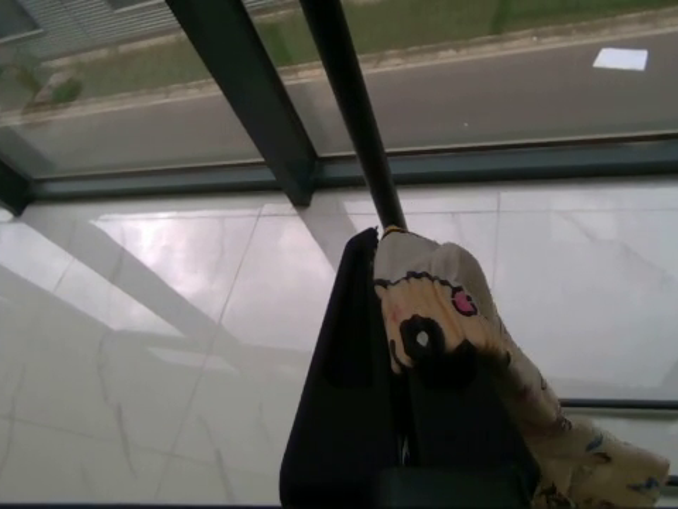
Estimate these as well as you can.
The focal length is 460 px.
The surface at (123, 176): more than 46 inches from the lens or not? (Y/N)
Y
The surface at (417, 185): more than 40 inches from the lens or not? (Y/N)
Y
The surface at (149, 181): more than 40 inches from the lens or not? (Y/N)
Y
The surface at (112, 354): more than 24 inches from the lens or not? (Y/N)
Y
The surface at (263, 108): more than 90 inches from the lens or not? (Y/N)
N
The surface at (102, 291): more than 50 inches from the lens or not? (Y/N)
Y
